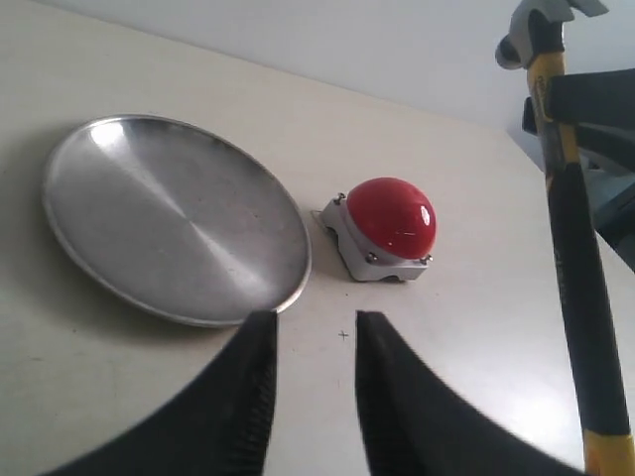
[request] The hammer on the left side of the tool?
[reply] No.
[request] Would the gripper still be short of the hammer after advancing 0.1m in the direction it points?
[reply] Yes.
